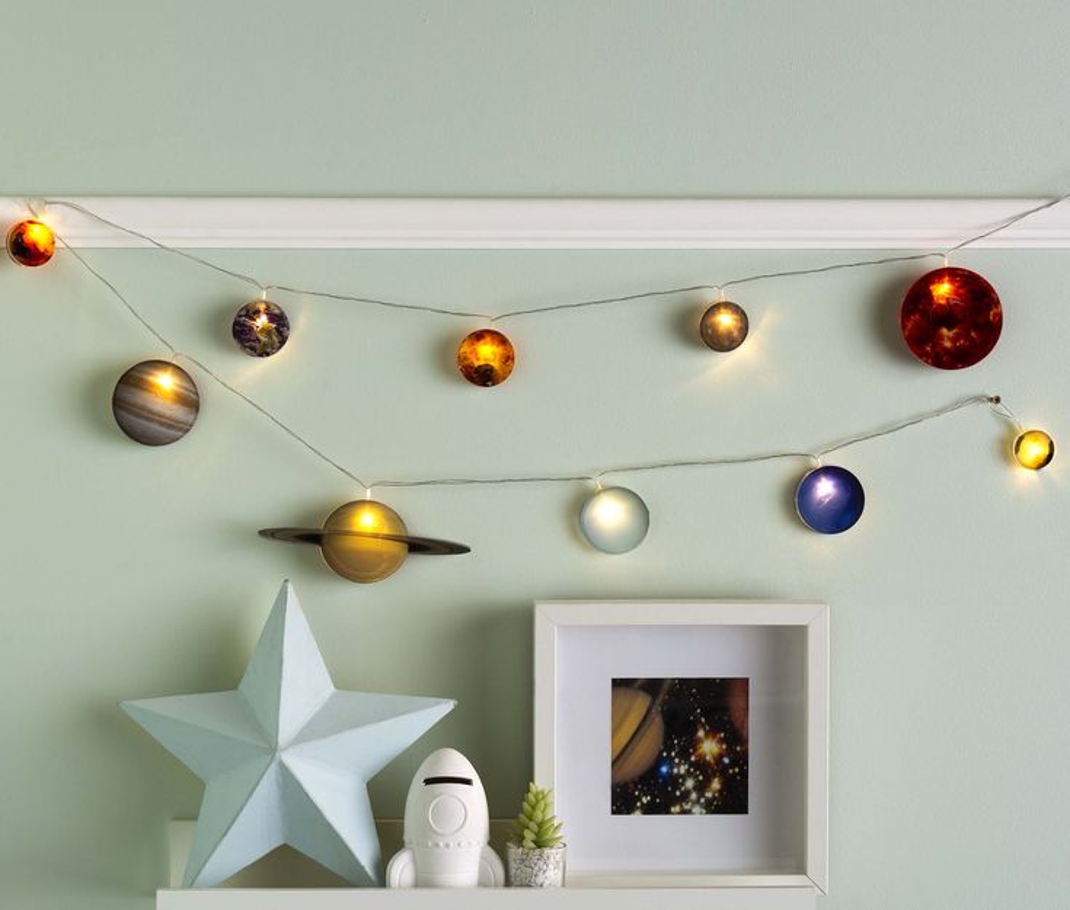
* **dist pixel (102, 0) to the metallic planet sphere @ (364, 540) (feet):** 1.8
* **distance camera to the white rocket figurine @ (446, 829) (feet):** 5.5
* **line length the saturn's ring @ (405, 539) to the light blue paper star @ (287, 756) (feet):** 0.7
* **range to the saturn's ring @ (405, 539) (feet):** 5.7
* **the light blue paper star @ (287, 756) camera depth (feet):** 5.5
